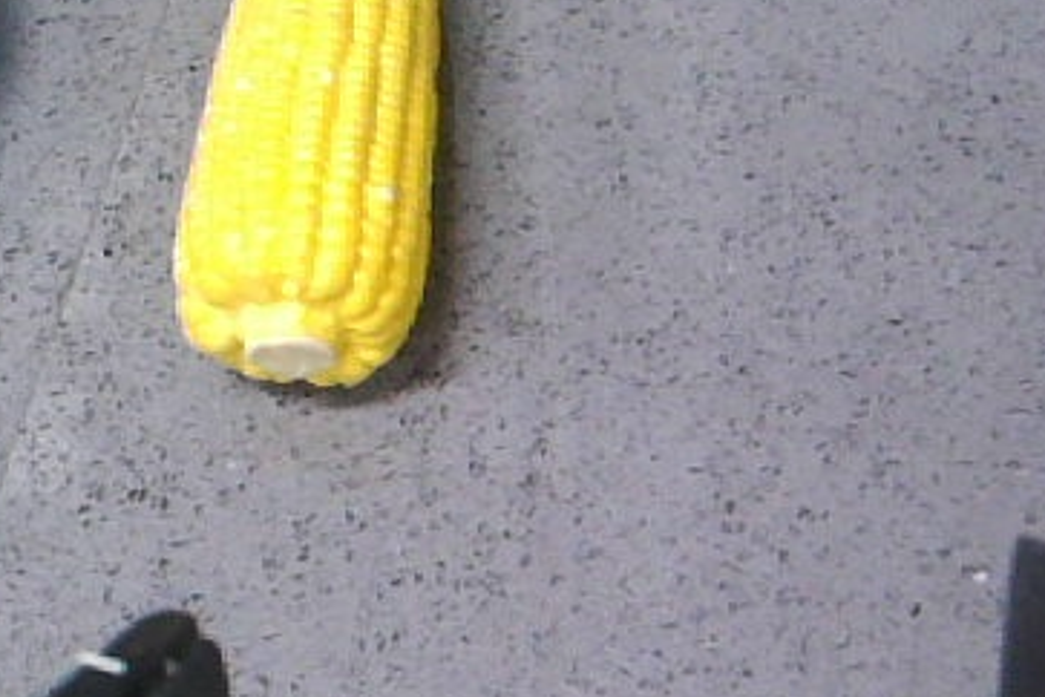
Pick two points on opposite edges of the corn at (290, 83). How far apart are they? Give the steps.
Actual size ~ 4.8 cm
Endpoints: (211, 75), (435, 99)
Size in the image = sqrt((435 - 211)**2 + (99 - 75)**2) = 225 px
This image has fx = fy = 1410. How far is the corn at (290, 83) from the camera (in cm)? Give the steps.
Distance from the camera = focal length * actual size / size in the image = 1410 * 4.8 / 225 = 30.1 cm
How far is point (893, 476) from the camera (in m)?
0.29
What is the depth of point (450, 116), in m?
0.36
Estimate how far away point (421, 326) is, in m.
0.32
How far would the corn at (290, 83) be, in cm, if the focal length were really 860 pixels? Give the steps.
Distance from the camera = focal length * actual size / size in the image = 860 * 4.8 / 225 = 18.3 cm
